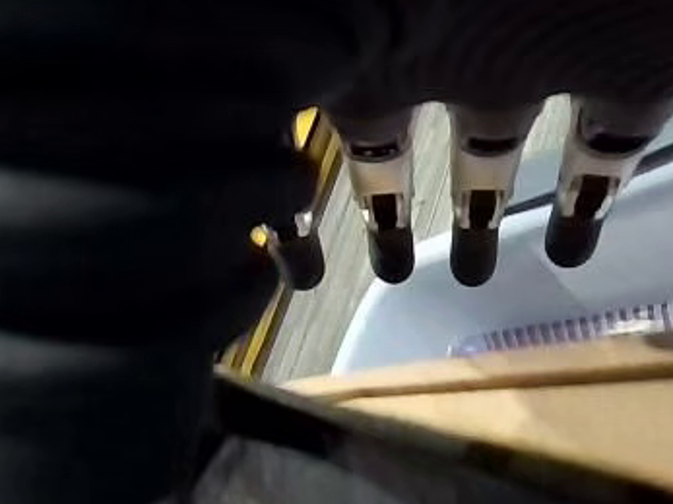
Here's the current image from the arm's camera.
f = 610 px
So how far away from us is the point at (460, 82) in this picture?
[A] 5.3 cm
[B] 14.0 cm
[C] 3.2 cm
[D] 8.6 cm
[D] 8.6 cm
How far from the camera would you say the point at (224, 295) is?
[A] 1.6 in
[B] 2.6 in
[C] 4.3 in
[B] 2.6 in
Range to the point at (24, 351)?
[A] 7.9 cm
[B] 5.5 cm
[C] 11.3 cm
[B] 5.5 cm
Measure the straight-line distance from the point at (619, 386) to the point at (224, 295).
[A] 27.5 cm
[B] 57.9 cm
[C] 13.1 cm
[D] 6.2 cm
[D] 6.2 cm
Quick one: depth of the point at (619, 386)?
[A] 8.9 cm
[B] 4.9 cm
[A] 8.9 cm
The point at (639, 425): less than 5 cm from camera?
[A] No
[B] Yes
[A] No
